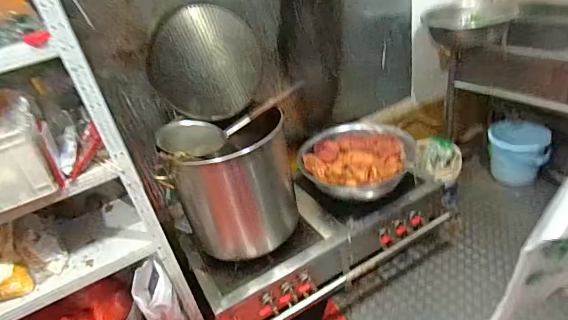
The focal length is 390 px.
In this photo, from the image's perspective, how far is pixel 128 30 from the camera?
57.86 inches

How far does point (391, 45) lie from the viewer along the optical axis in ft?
6.669

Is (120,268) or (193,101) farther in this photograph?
(193,101)

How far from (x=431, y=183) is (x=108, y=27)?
4.834 ft

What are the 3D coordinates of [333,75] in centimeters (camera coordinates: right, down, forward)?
(24.7, -42.3, 196.7)

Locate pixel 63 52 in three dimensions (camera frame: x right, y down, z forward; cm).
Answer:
(-60.0, -29.2, 106.9)

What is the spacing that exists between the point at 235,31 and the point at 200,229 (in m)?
0.806

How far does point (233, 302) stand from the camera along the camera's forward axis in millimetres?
1474

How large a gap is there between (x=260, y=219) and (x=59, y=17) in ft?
3.181

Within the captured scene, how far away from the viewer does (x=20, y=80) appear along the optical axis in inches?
47.74

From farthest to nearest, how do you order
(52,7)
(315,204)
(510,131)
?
(510,131), (315,204), (52,7)

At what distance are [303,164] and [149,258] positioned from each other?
0.773 meters

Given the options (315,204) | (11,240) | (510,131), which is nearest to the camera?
(11,240)

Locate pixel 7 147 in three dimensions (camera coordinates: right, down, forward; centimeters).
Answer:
(-76.4, -3.5, 108.1)

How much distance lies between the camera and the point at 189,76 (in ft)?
5.275

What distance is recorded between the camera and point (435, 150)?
2.006 m

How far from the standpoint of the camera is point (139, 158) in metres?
1.725

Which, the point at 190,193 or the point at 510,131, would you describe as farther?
the point at 510,131

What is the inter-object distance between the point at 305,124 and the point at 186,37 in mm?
736

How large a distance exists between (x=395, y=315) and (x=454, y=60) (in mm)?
1275

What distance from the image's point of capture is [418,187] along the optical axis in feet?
5.826

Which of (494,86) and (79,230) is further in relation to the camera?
(494,86)

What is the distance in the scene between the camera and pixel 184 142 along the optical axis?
154.8cm
